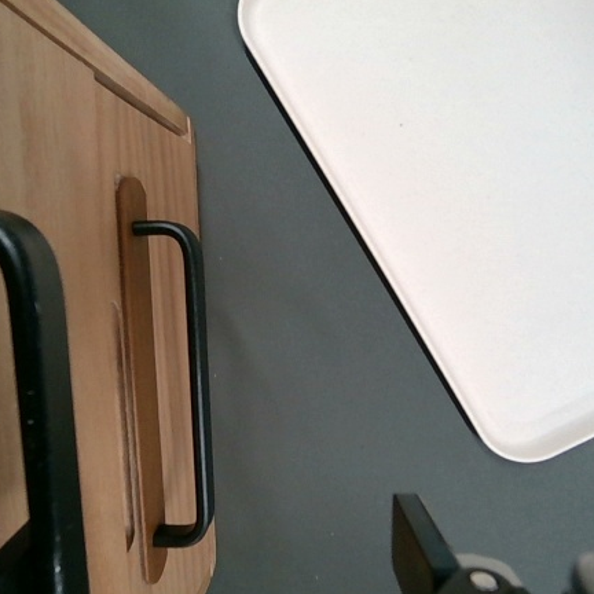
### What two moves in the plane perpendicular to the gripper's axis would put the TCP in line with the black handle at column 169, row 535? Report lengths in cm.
4.0 cm to the left, then 7.3 cm down

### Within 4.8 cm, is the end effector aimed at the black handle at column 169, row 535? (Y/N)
N

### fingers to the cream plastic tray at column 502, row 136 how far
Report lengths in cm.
Approx. 30.6 cm

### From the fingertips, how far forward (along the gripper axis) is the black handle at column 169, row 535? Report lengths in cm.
Approx. 11.1 cm

